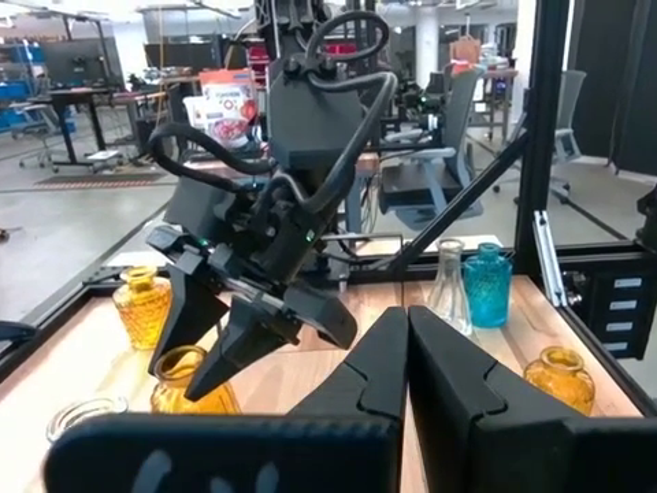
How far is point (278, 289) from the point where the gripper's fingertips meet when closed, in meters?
0.193

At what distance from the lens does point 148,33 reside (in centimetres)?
516.8

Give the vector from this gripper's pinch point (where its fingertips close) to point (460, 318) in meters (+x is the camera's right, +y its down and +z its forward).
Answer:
(0.155, 0.075, 0.464)

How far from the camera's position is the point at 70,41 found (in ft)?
16.764

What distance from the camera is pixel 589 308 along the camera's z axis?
0.723m

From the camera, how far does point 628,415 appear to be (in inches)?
16.52

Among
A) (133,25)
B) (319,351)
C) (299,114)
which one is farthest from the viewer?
(133,25)

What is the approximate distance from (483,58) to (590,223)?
92.30 inches

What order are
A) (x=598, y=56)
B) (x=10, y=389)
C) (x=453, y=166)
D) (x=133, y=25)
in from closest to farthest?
(x=10, y=389) → (x=453, y=166) → (x=598, y=56) → (x=133, y=25)

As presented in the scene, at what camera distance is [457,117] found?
1.907 meters

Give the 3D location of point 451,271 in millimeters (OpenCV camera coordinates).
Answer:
(159, 33, 561)

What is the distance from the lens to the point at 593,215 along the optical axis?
3236 millimetres

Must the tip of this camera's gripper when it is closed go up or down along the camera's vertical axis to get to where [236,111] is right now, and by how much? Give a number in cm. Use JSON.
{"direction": "up", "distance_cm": 56.1}

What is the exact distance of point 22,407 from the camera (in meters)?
0.528

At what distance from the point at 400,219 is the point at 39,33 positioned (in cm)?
508.6

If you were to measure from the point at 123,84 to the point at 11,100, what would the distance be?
118.2cm

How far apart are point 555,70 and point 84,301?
801mm

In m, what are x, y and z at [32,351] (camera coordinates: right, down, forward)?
(-0.396, 0.141, 0.629)

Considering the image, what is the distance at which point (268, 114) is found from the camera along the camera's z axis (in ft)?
0.910

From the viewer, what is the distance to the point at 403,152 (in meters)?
1.979

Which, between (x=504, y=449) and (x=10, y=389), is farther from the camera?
(x=10, y=389)

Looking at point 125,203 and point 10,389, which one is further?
point 125,203

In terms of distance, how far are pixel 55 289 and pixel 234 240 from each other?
306.0 centimetres

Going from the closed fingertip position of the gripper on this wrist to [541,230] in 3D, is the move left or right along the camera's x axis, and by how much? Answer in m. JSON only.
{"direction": "right", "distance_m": 0.312}

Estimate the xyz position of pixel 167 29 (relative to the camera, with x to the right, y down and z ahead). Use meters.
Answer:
(-1.767, -2.403, 5.083)

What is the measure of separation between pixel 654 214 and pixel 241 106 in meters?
1.520
